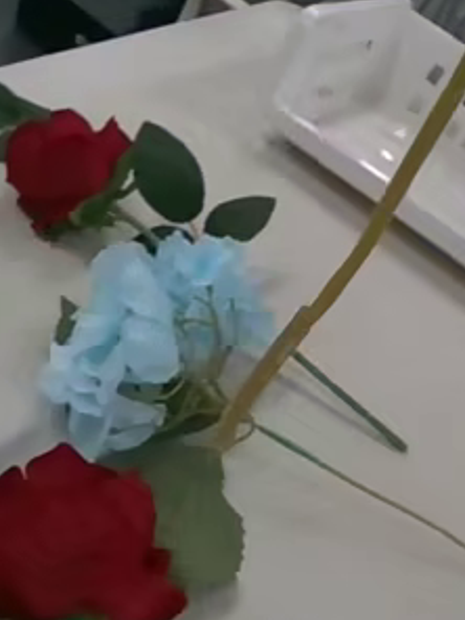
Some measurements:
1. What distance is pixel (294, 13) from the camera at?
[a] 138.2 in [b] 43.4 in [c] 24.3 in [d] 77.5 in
[b] 43.4 in
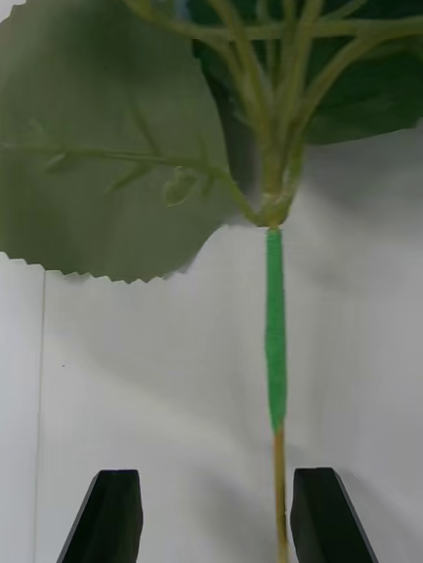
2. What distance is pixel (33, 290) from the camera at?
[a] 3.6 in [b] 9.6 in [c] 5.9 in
[c] 5.9 in
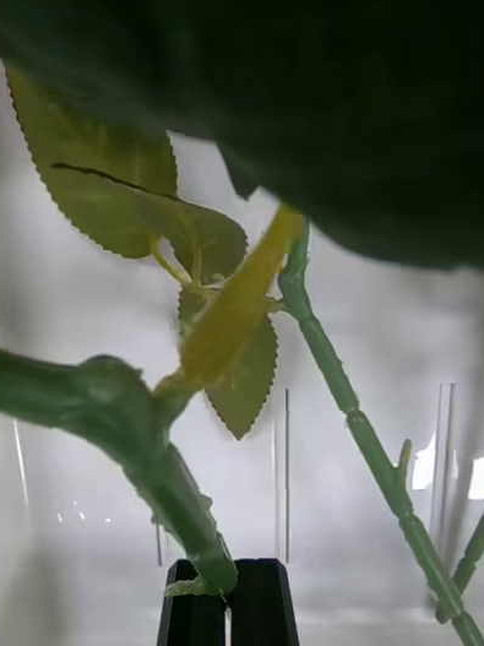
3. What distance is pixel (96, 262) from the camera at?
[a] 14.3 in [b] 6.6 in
[b] 6.6 in
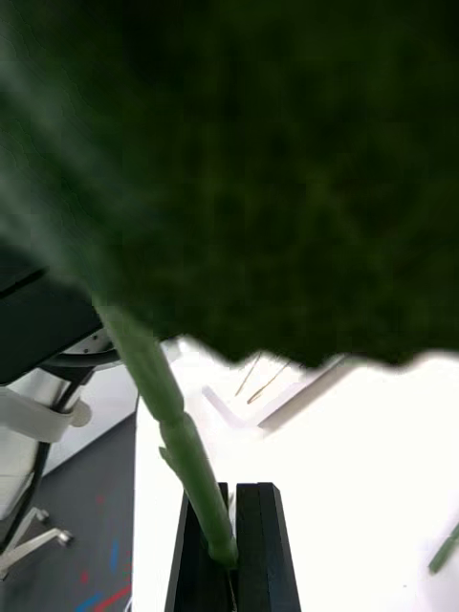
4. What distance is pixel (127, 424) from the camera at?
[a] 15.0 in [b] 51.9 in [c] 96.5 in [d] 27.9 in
[c] 96.5 in
